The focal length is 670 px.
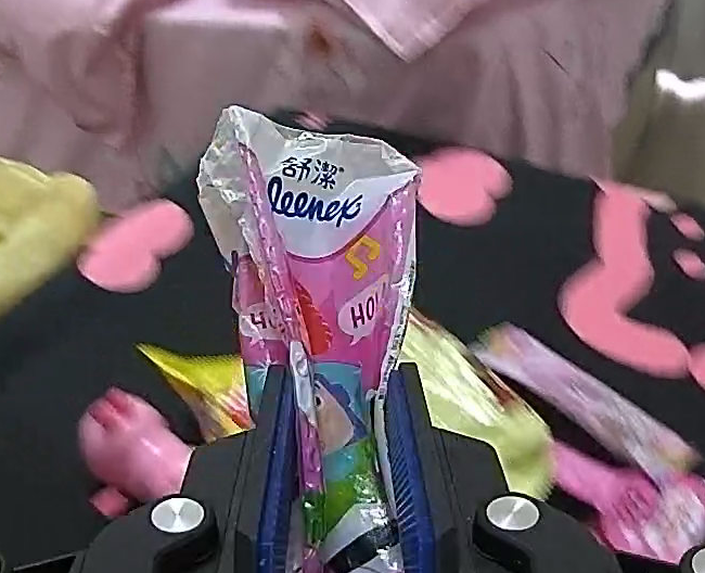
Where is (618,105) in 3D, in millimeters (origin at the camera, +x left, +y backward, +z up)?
(-375, -864, 246)

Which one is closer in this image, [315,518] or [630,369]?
[315,518]

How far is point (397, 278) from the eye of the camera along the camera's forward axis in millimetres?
127

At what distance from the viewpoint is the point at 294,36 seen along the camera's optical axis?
563 mm

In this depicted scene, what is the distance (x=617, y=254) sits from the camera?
0.393 meters

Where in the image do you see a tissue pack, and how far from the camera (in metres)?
(321, 295), 0.124 metres

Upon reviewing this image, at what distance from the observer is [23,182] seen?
1.424ft

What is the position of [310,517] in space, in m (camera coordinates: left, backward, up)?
(0.007, -0.113, -0.040)

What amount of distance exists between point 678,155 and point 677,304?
4.754 ft

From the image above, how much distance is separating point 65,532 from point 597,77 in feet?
2.349

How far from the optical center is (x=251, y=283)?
0.130 meters

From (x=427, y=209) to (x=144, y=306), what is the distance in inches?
7.37

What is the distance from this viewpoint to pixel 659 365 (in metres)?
0.321

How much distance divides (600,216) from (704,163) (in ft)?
4.537

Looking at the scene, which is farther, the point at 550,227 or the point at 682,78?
the point at 682,78

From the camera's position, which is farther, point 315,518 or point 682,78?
point 682,78

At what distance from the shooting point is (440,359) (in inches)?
11.07

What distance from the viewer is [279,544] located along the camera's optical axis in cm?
8.1
